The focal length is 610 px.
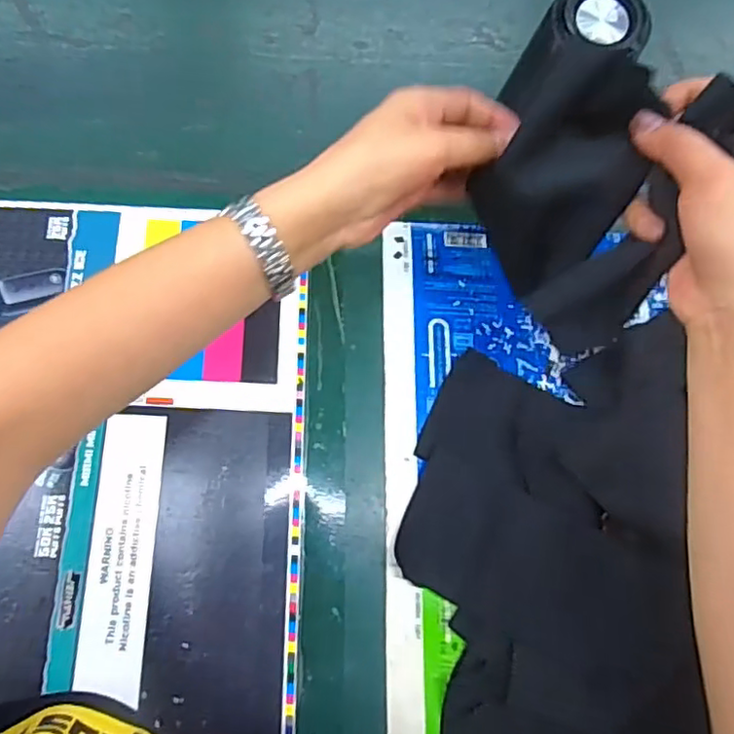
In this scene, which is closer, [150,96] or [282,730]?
[282,730]

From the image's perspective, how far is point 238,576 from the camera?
0.40m

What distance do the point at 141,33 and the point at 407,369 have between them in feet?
1.24

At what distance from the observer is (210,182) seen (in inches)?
18.79

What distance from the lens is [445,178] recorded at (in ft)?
1.28

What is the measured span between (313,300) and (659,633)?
30.0 cm

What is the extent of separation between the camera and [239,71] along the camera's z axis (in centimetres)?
51.1

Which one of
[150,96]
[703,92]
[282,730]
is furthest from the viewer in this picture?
[150,96]

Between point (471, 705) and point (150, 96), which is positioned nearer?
point (471, 705)

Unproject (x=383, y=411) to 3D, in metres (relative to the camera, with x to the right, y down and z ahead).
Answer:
(0.009, 0.030, 0.447)

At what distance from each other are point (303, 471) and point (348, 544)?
5.5 cm

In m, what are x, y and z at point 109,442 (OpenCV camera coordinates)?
(-0.179, 0.052, 0.409)

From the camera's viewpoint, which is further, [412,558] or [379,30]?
[379,30]

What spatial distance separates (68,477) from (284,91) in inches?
14.03

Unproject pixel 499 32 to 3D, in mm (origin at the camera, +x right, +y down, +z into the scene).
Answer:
(117, -302, 554)

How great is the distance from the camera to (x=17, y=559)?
0.38m

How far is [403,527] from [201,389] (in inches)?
6.54

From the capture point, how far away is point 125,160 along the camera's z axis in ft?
1.56

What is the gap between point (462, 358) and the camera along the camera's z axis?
1.525ft

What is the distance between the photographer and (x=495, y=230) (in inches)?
15.12

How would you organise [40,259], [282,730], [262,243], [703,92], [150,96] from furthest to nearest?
1. [150,96]
2. [40,259]
3. [282,730]
4. [703,92]
5. [262,243]

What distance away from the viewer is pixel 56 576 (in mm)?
384

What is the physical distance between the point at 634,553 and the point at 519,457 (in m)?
0.09
